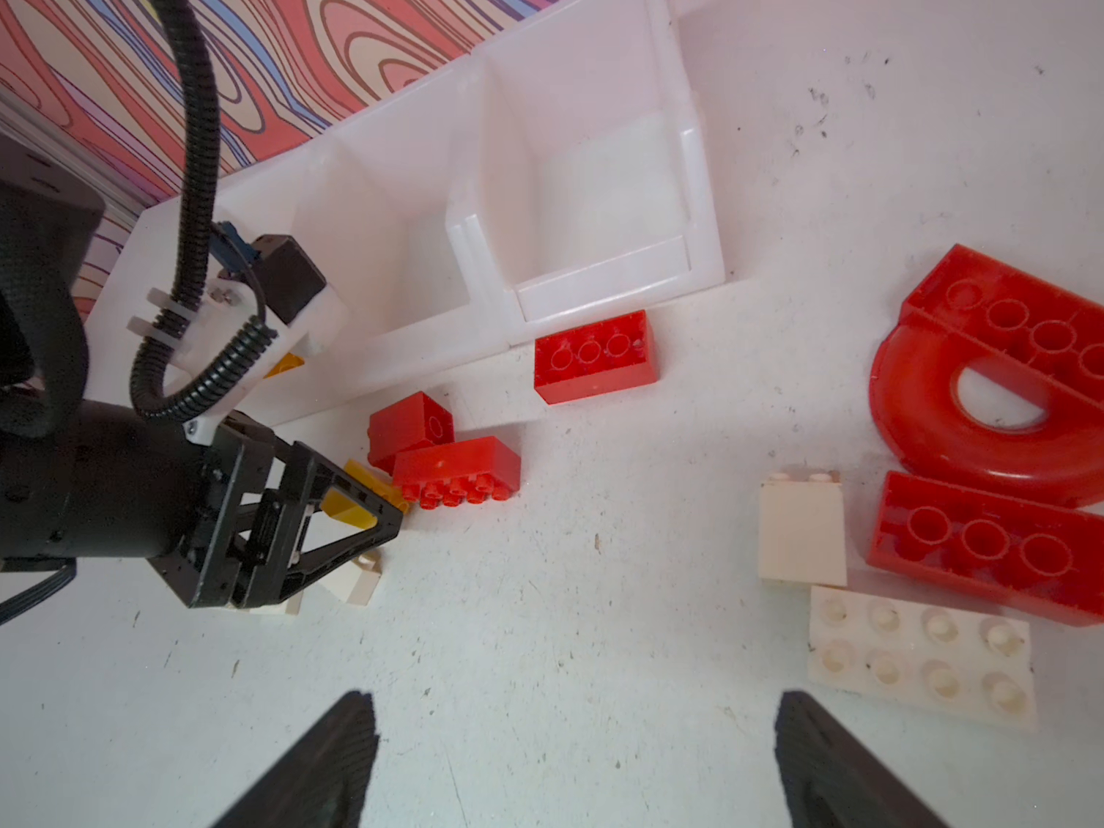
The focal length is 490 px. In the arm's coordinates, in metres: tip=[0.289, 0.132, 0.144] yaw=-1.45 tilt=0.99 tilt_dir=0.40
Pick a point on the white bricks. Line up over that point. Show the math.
White bricks: at (919, 662)
Spot straight below the gripper: (688, 708)
Error right in the image ~ 0.082 m
Error up in the image ~ 0.013 m
Image right, in the arm's axes = (cos(yaw), sin(yaw)) = (cos(-1.45), sin(-1.45)) = (0.121, -0.993)
Image up, in the arm's axes = (-sin(yaw), cos(yaw)) = (0.993, 0.121)
Move = error right * image right + error up * image up = 0.082 * (0.121, -0.993) + 0.013 * (0.993, 0.121) = (0.023, -0.080) m
New position = tip + move = (0.289, 0.132) + (0.023, -0.080) = (0.312, 0.052) m
Distance to move = sqrt(0.023**2 + (-0.080)**2) = 0.083 m
Lined up before moving (within 0.02 m)? 0.083 >= 0.02, so no
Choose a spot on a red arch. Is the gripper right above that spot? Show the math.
Red arch: at (1036, 411)
Spot straight below the gripper: (688, 708)
Error right in the image ~ 0.149 m
Error up in the image ~ 0.098 m
Image right, in the arm's axes = (cos(yaw), sin(yaw)) = (cos(-1.45), sin(-1.45)) = (0.121, -0.993)
Image up, in the arm's axes = (-sin(yaw), cos(yaw)) = (0.993, 0.121)
Move = error right * image right + error up * image up = 0.149 * (0.121, -0.993) + 0.098 * (0.993, 0.121) = (0.115, -0.136) m
New position = tip + move = (0.289, 0.132) + (0.115, -0.136) = (0.404, -0.004) m
Distance to move = sqrt(0.115**2 + (-0.136)**2) = 0.178 m
Lined up (within 0.02 m)? 0.178 >= 0.02, so no
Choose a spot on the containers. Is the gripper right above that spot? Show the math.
Containers: at (704, 192)
Spot straight below the gripper: (688, 708)
Error right in the image ~ 0.041 m
Error up in the image ~ 0.199 m
Image right, in the arm's axes = (cos(yaw), sin(yaw)) = (cos(-1.45), sin(-1.45)) = (0.121, -0.993)
Image up, in the arm's axes = (-sin(yaw), cos(yaw)) = (0.993, 0.121)
Move = error right * image right + error up * image up = 0.041 * (0.121, -0.993) + 0.199 * (0.993, 0.121) = (0.203, -0.017) m
New position = tip + move = (0.289, 0.132) + (0.203, -0.017) = (0.492, 0.115) m
Distance to move = sqrt(0.203**2 + (-0.017)**2) = 0.204 m
Lined up (within 0.02 m)? 0.204 >= 0.02, so no
